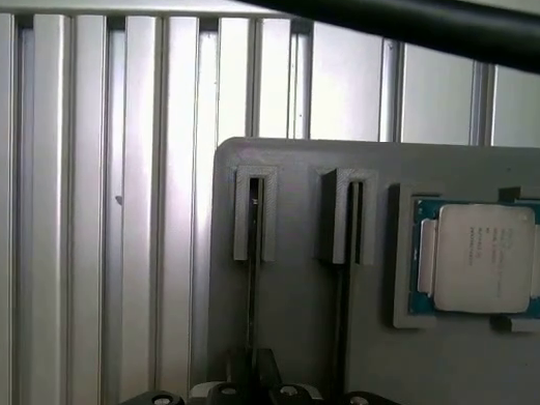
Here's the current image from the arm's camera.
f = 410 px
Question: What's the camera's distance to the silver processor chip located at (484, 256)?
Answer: 0.156 metres

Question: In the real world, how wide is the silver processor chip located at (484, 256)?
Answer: 0.039 metres

